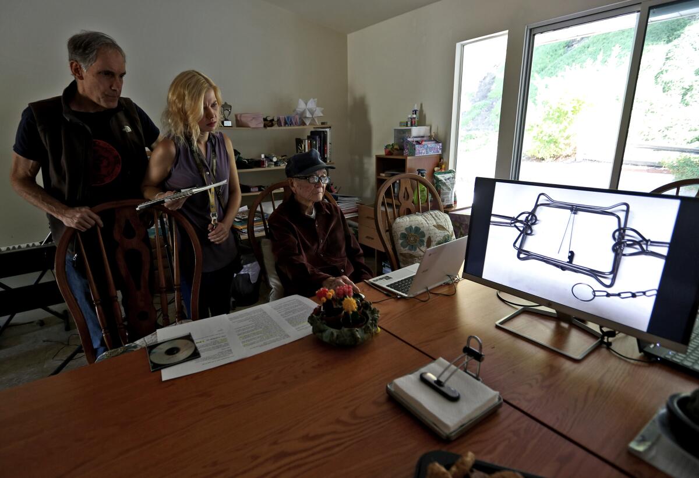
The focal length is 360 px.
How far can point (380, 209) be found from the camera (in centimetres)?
186

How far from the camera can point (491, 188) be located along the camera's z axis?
114 cm

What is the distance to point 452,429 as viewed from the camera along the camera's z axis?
693mm

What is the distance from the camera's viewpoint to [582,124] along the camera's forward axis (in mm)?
2428

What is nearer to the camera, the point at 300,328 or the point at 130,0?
the point at 300,328

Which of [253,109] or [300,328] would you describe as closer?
[300,328]

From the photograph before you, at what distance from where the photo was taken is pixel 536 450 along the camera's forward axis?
26.2 inches

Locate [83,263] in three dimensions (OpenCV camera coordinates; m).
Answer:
(-1.03, 0.10, 1.40)

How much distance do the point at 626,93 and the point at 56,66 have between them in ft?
12.3

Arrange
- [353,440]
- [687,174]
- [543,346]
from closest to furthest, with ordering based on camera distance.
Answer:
[353,440] → [543,346] → [687,174]

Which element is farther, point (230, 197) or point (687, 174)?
point (687, 174)

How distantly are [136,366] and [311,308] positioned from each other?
52 cm

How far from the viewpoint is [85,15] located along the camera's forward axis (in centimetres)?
255

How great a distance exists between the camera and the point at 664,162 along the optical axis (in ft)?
7.07

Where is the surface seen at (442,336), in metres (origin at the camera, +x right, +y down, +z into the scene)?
(0.27, 0.28, 1.04)

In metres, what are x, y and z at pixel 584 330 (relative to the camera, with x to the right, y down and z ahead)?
(0.69, 0.27, 1.06)

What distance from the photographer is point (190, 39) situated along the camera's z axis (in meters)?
2.93

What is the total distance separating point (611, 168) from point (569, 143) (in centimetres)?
32

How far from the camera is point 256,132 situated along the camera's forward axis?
337 cm

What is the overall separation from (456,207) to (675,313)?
2263 millimetres

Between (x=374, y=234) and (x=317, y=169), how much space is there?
67.8 inches

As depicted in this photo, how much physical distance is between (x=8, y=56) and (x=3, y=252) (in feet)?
4.24

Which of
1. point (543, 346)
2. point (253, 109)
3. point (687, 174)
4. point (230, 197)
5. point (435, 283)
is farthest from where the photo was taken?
point (253, 109)
